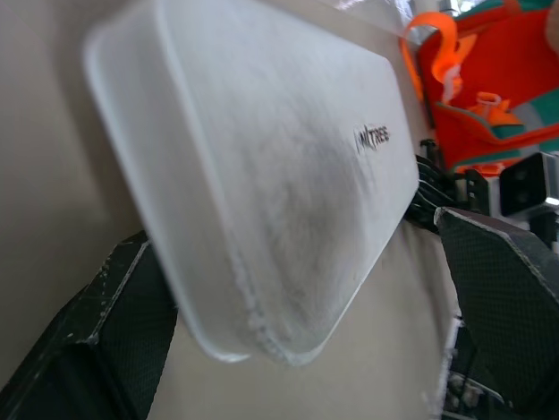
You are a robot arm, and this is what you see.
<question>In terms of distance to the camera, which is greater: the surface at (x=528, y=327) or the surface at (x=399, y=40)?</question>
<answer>Probably the surface at (x=399, y=40).</answer>
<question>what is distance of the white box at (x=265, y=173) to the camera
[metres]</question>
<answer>The camera is 0.075 metres from the white box at (x=265, y=173).</answer>
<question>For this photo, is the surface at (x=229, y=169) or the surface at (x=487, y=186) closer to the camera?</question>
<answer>It looks like the surface at (x=229, y=169) is nearer.</answer>
